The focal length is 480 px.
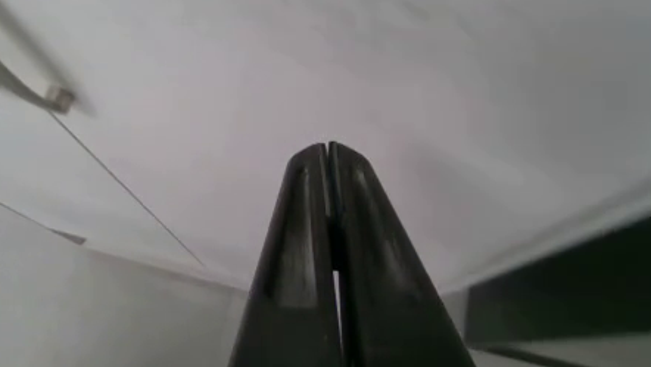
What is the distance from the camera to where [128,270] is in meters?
0.834

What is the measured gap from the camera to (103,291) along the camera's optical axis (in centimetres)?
81.2

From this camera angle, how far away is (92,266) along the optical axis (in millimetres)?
829

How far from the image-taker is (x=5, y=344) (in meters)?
0.782

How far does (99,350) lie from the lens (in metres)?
0.783

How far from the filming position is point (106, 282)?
0.819 m

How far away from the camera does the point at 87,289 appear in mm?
812

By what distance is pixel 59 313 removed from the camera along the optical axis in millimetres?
801

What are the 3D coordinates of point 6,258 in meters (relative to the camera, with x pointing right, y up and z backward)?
(-0.582, -0.137, -0.829)

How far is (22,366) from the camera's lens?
77.4 cm
